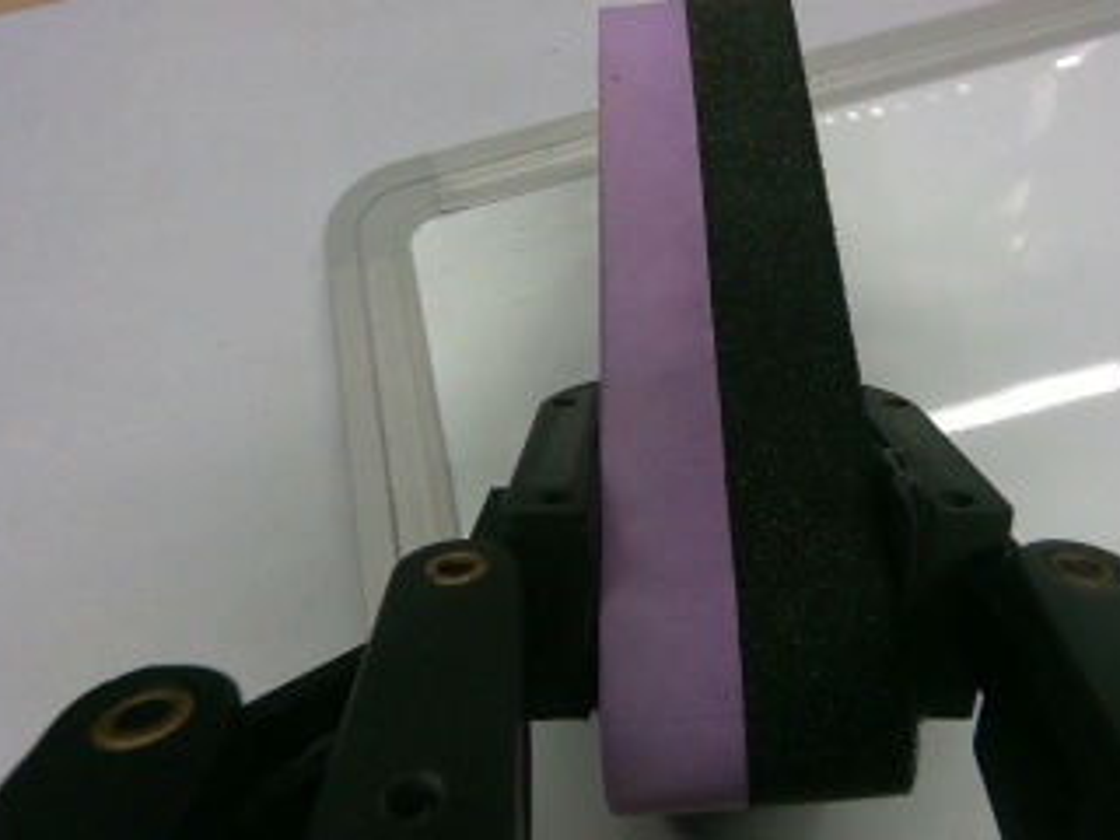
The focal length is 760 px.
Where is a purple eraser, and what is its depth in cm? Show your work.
Position in the image: (670, 600)
Opposite edges: (604, 411), (719, 405)
Size in pixels = √((719 − 604)² + (411 − 405)²) = 115 px
Real size ≈ 1.1 cm
Distance = focal length × real size ÷ size in pixels = 760 × 1.1 ÷ 115 = 7.3 cm
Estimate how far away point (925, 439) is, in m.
0.078
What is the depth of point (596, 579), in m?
0.068
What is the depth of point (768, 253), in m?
0.081
